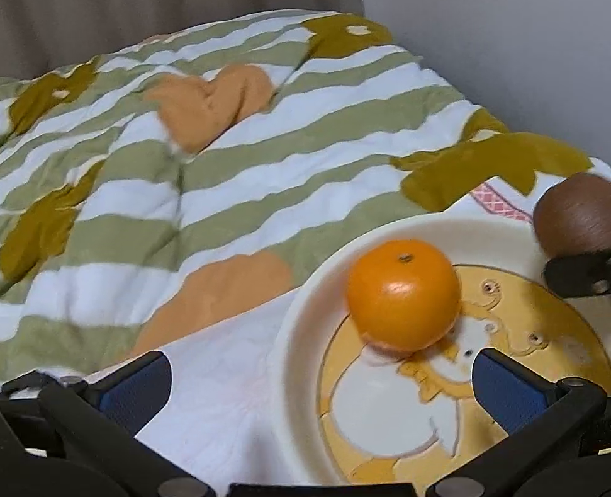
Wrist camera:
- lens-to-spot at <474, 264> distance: 10.5 inches.
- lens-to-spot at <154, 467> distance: 2.7 inches.
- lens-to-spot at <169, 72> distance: 32.1 inches.
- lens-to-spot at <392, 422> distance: 8.4 inches.
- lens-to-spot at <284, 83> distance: 30.9 inches.
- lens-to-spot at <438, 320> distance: 8.6 inches.
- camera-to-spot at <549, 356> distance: 8.9 inches.
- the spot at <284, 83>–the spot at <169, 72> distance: 8.9 inches.
